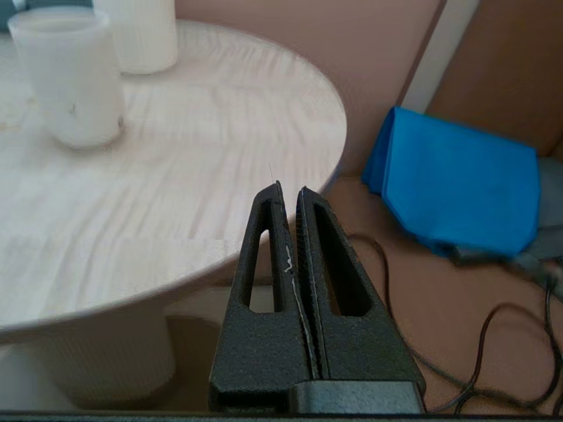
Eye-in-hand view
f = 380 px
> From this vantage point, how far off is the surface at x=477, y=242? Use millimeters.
671 mm
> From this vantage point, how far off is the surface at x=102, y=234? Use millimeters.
259 mm
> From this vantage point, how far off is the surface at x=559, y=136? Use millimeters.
798 mm
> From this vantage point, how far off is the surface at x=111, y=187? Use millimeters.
297 mm
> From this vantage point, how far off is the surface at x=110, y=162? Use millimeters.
324 mm
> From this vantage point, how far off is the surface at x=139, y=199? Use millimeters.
288 mm
